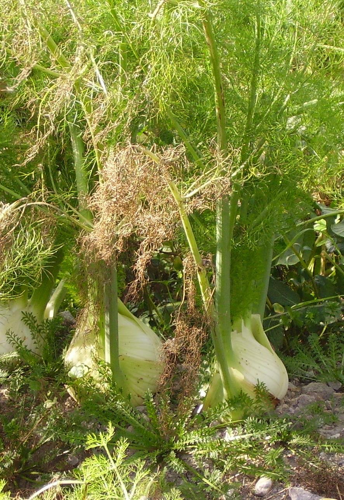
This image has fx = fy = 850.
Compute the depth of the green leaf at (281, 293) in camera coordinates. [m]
1.110
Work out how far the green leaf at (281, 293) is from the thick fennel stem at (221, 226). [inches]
11.0
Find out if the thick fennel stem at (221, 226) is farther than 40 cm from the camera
yep
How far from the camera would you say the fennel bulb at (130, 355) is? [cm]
95.8
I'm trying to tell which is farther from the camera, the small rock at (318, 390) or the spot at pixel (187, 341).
small rock at (318, 390)
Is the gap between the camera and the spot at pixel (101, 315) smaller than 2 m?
yep
